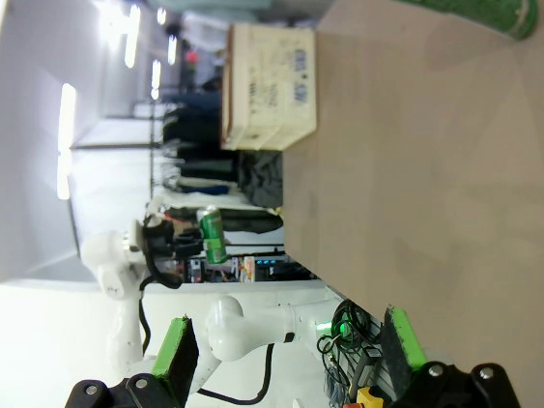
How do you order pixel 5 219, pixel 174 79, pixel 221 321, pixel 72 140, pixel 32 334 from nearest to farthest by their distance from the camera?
pixel 221 321
pixel 32 334
pixel 5 219
pixel 72 140
pixel 174 79

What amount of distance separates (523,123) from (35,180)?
8.705ft

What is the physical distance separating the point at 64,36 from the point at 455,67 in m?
3.094

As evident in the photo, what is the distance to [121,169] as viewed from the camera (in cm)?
224.4

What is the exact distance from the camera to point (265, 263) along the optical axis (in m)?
3.434

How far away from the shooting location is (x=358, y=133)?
1.893 feet

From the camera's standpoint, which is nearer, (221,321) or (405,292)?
(405,292)

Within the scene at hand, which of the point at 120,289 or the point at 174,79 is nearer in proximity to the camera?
the point at 120,289

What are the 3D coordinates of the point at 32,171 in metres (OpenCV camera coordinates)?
(-1.689, -0.238, 2.065)

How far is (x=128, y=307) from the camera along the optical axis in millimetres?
811

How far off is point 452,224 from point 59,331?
1.934 m

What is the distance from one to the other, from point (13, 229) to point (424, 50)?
2.335 meters

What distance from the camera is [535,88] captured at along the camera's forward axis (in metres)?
0.216

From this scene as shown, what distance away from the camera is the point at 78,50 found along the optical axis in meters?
2.593

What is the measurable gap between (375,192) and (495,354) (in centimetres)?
30.9

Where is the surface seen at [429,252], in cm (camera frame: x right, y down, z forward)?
(18.3, 5.6, 37.7)

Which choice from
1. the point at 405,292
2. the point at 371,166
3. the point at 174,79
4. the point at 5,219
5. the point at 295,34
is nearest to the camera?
the point at 405,292

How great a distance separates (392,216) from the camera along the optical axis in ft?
1.539

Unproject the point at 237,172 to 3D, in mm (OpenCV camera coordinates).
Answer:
(-215, -194, 2146)

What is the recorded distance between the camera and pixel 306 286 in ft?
7.315

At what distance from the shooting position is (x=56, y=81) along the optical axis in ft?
7.676

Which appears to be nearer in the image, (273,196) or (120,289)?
(120,289)

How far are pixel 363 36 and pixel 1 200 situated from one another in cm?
218.1
